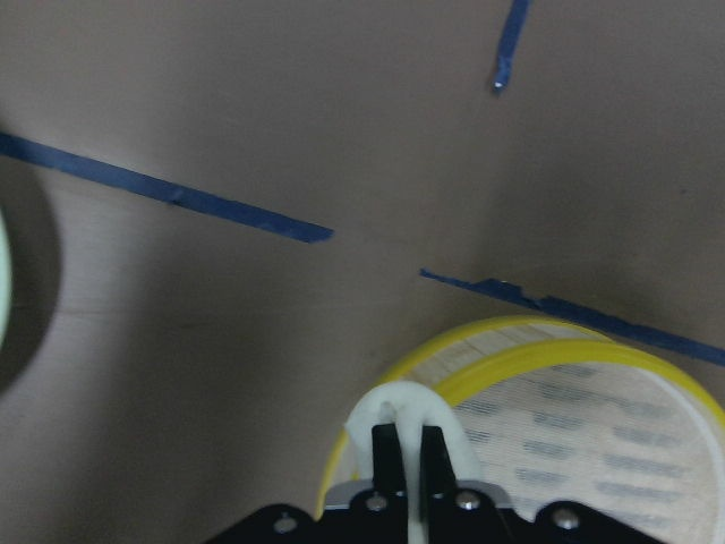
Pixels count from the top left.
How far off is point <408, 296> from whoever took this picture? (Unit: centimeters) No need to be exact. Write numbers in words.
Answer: twenty-eight centimetres
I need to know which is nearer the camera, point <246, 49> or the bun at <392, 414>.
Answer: the bun at <392, 414>
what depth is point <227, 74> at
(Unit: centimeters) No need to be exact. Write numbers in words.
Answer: twenty-five centimetres
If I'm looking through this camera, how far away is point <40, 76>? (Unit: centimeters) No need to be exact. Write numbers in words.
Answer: twenty-three centimetres
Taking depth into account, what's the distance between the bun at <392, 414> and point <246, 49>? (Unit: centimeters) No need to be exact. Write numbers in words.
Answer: eighteen centimetres
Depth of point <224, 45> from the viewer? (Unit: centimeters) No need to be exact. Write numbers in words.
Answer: twenty-four centimetres
